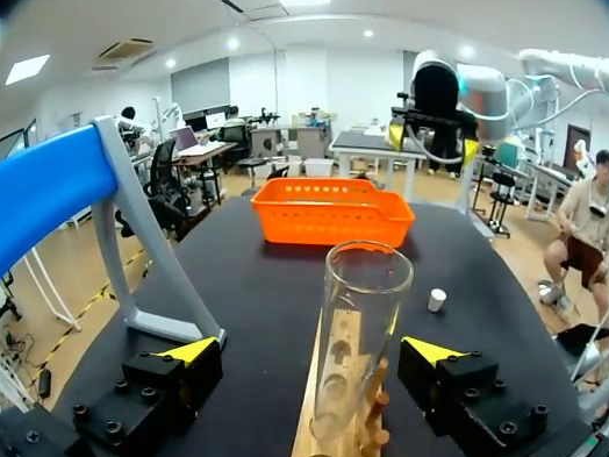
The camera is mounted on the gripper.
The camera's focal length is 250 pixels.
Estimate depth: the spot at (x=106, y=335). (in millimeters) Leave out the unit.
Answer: 251
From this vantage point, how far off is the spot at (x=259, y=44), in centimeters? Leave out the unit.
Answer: 385.2
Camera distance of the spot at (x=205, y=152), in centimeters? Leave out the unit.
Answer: 181.6
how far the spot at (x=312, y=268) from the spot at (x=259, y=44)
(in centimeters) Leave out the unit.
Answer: 517.7
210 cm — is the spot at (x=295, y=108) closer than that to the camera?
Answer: no
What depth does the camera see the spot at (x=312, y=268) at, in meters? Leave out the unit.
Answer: 0.399
